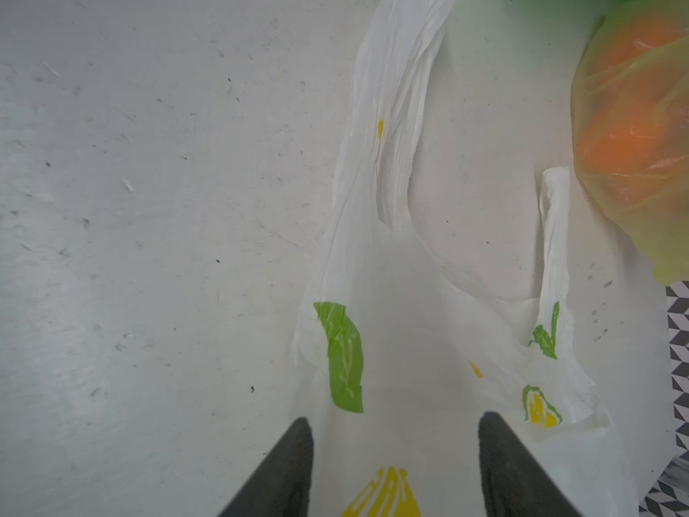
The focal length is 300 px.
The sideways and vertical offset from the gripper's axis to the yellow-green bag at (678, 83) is 225 mm to the right and 100 mm up.
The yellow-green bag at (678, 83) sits 226 mm from the camera.
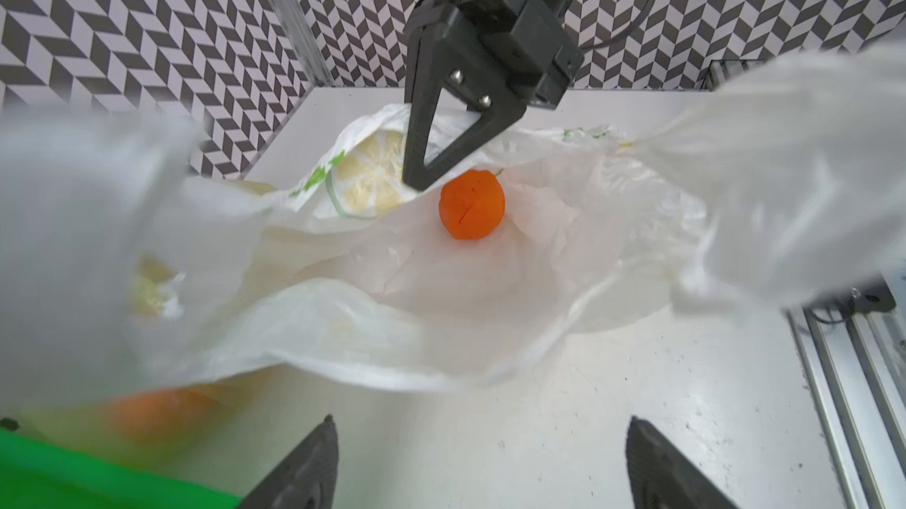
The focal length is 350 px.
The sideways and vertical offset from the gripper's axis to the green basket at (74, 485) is 260 mm to the left and 157 mm down.
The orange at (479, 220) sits 376 mm from the camera.
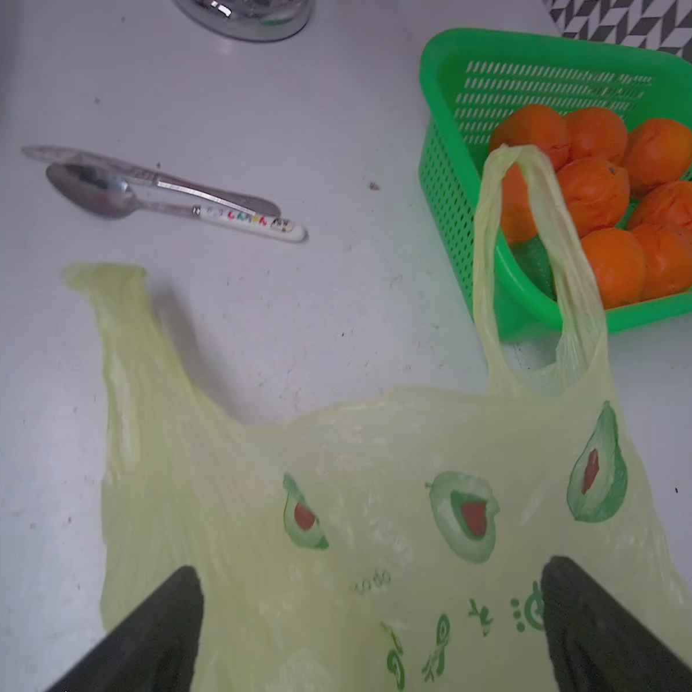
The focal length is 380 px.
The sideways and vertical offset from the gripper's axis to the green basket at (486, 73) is 124 mm to the right and 151 mm up.
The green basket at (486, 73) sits 354 mm from the camera.
